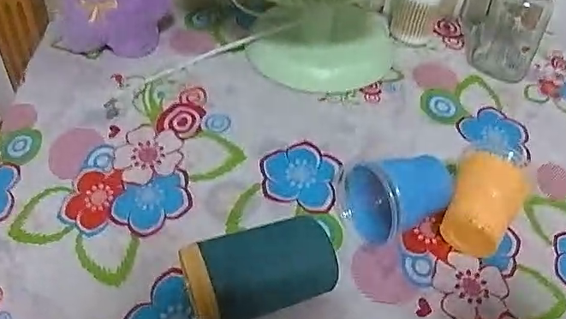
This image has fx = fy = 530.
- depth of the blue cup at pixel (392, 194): 39.8 cm
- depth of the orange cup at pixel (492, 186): 42.4 cm
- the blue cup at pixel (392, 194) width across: 5.9 cm
